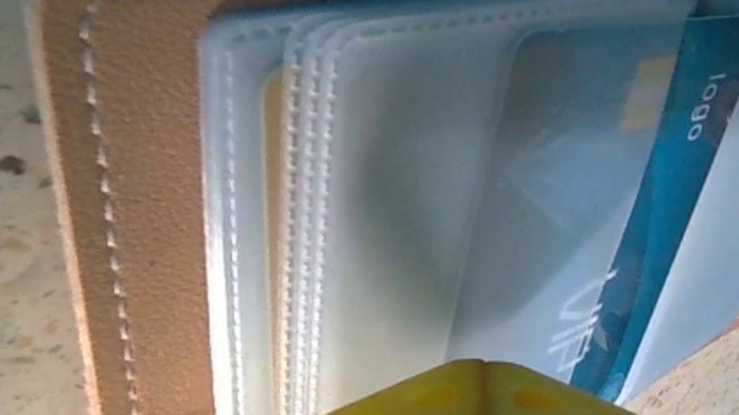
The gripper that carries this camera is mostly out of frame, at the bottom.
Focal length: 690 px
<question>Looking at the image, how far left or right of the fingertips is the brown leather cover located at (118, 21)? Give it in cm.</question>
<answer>3.0 left</answer>
